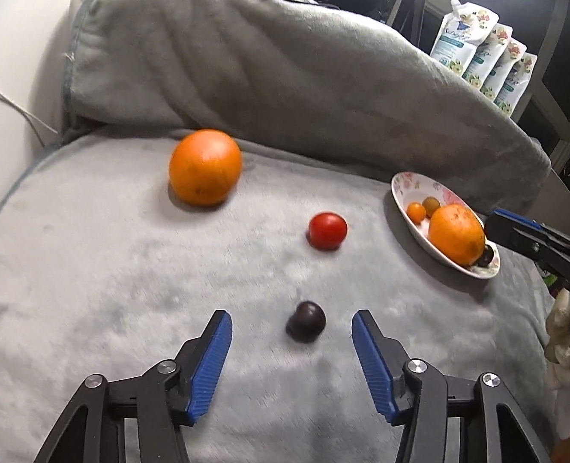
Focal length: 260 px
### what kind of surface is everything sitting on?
a grey fabric surface

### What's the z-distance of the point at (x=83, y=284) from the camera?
about 138 mm

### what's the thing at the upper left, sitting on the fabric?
it's a round orange thing that looks like an orange fruit.

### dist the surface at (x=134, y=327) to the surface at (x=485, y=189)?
about 531 mm

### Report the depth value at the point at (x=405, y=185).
about 315 mm

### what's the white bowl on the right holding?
some round, fruit-like things

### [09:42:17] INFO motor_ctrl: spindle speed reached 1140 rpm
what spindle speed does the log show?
1140 rpm

